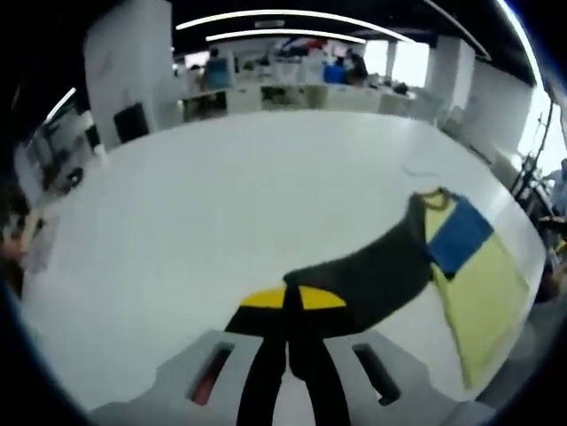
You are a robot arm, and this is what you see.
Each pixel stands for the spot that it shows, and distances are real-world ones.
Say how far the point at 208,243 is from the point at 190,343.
16.8 centimeters
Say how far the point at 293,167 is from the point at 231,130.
35.3 centimeters
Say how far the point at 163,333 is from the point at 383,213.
43.6 centimeters
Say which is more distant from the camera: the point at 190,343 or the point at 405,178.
the point at 405,178
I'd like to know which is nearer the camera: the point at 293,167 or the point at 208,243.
the point at 208,243
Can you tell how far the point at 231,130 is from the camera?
64.3 centimeters
